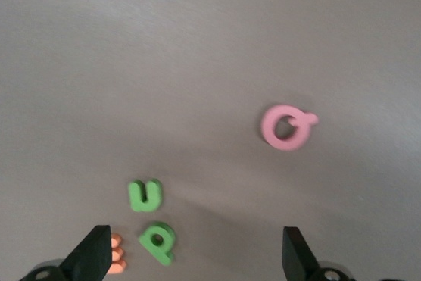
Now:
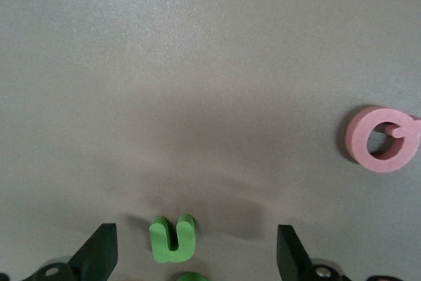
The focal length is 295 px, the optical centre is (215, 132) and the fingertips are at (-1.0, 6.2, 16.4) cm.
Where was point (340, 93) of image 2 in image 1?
[257, 95]
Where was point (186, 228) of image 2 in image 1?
[154, 187]
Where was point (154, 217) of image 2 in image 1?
[132, 180]
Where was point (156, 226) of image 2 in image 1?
[132, 184]
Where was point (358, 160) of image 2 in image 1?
[268, 142]
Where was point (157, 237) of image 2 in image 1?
[133, 192]
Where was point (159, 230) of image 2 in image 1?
[134, 188]
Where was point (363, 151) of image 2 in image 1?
[271, 135]
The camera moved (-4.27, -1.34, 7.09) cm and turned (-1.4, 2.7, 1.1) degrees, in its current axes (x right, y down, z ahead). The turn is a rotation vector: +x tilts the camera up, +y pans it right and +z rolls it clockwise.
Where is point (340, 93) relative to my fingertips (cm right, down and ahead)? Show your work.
In image 1: (257, 95)
Lens distortion: small
Corrected for the turn = (257, 95) rotated by (1.4, -2.7, -1.1) degrees = (242, 87)
Shift in x = 242 - 340 = -98 px
Pixels from centre = 242 - 215 = 27 px
Depth = (focal length * move right - pixels from centre * move ahead) / shift = (295 * (-4.27) - 27 * 7.09) / (-98) = (-1259.65 - 191.43) / (-98) = -1451.08 / (-98) = 14.8 cm
Right of the camera = (x - centre x) * depth / focal length = (340 - 215) * 14.8 / 295 = 6.3 cm
Down from the camera = (y - centre y) * depth / focal length = (93 - 132) * 14.8 / 295 = -2.0 cm
From the fingertips = (right, down, depth) - fingertips = (6.3, -2.0, 14.8) - (-1.0, 6.2, 16.4) = (7.3, -8.2, -1.6) cm
Would the fingertips close on that exact spot? no
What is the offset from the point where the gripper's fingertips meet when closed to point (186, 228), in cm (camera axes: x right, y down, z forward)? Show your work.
In image 1: (154, 187)
Lens distortion: small
Corrected for the turn = (154, 187) rotated by (1.4, -2.7, -1.1) degrees = (141, 181)
Shift in y = 181 - 228 = -47 px
Pixels from centre = 181 - 132 = 49 px
Depth = (focal length * move down - pixels from centre * move ahead) / shift = (295 * (-1.34) - 49 * 7.09) / (-47) = (-395.3 - 347.41) / (-47) = -742.71 / (-47) = 15.8 cm
Right of the camera = (x - centre x) * depth / focal length = (186 - 215) * 15.8 / 295 = -1.6 cm
Down from the camera = (y - centre y) * depth / focal length = (228 - 132) * 15.8 / 295 = 5.1 cm
From the fingertips = (right, down, depth) - fingertips = (-1.6, 5.1, 15.8) - (-1.0, 6.2, 16.4) = (-0.6, -1.1, -0.6) cm
Would the fingertips close on that exact spot? maybe
